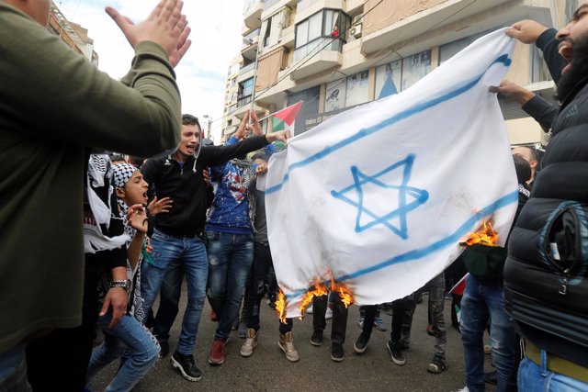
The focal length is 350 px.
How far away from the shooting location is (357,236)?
215 centimetres

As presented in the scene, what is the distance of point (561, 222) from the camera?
115 cm

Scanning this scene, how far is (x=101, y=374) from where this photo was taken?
2877 millimetres

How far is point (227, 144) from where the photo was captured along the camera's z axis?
3461 mm

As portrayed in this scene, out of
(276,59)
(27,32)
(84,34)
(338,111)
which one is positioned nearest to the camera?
(27,32)

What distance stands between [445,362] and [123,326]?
2.99 metres

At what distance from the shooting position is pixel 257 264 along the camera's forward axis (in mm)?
3871

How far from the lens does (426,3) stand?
12.4 m

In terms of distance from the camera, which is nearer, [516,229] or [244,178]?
[516,229]

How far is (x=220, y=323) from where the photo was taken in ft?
10.9

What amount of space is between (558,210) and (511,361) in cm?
171

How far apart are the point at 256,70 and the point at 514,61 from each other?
48.9 ft

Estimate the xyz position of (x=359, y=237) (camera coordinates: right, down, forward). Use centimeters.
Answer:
(40, 25, 214)

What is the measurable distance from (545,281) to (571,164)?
15.8 inches

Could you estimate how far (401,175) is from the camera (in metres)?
2.15

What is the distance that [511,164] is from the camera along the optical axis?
6.27 feet

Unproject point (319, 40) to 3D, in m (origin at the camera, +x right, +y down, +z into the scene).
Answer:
(1.24, -7.62, 17.22)

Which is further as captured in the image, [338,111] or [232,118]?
[232,118]

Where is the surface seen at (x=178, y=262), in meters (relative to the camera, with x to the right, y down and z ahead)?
(-1.01, 0.58, 3.09)

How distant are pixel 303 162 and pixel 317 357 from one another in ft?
6.87

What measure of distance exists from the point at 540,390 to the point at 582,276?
42 centimetres

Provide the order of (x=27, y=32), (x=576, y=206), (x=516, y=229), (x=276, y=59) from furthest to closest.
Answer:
(x=276, y=59) → (x=516, y=229) → (x=576, y=206) → (x=27, y=32)

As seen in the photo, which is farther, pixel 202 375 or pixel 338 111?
pixel 338 111
